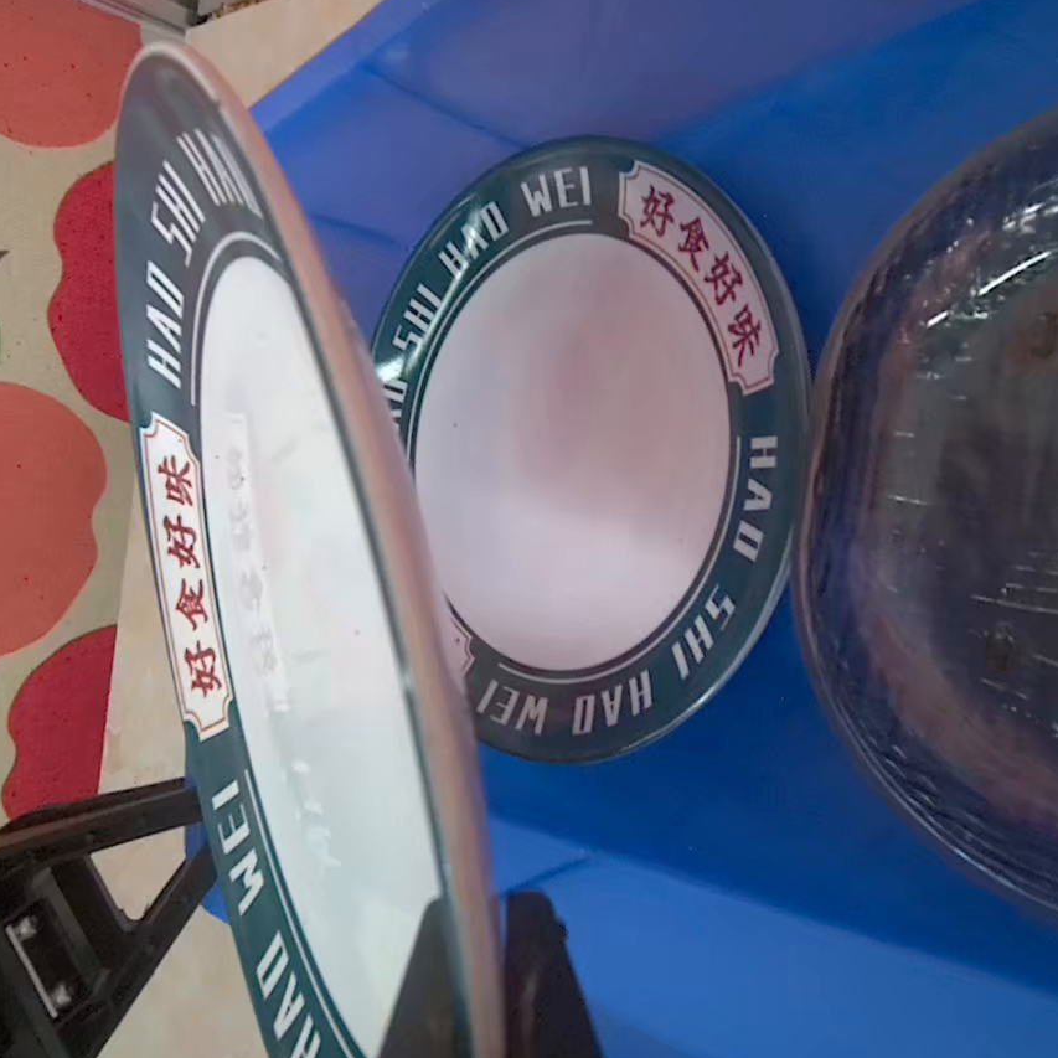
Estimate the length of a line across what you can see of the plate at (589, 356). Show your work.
Physical span ≈ 16.9 cm
Opposite edges: (535, 149), (685, 715)
Span in the image = √((685 − 535)² + (715 − 149)²) = 586 px
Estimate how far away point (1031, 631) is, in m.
0.165
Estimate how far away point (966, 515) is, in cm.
17.6
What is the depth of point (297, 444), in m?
0.157
